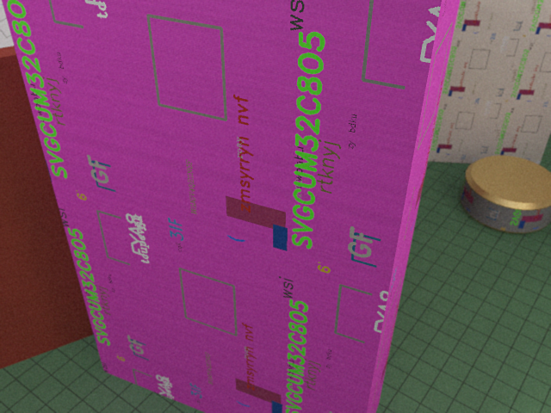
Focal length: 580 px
the can seen at (508, 194) z-depth (inches) ... 20.5
depth at pixel (253, 366) (inches) ... 13.1
the can seen at (508, 194) to pixel (253, 366) straight line (inches) ... 12.1
pixel (467, 14) depth (inches) ... 20.8
sensor-to-pixel (276, 360) distance (inches) ... 12.6
camera depth of pixel (378, 273) (inches) ... 10.0
